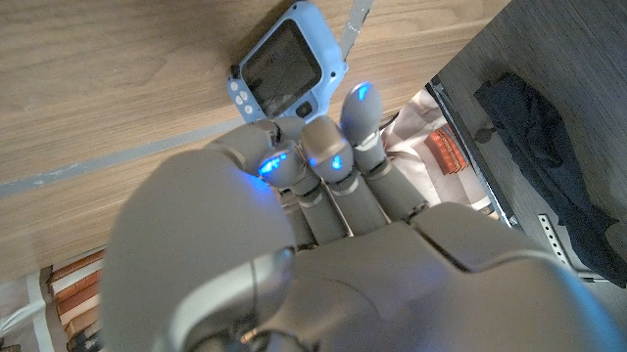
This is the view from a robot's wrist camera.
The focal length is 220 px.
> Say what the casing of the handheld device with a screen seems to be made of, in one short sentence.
It seems to be made of plastic.
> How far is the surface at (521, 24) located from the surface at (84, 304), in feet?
approx. 7.2 feet
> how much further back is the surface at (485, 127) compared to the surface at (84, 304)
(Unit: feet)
approx. 4.7 feet
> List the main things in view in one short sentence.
A grey robot hand, a blue handheld device with a dark screen, a wooden surface with grey tape on it, and a crumpled black cloth are in view.
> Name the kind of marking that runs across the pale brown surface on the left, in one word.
Stripe
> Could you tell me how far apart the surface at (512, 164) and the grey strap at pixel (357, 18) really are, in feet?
approx. 7.2 feet
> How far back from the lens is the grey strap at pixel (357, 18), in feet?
approx. 0.6 feet
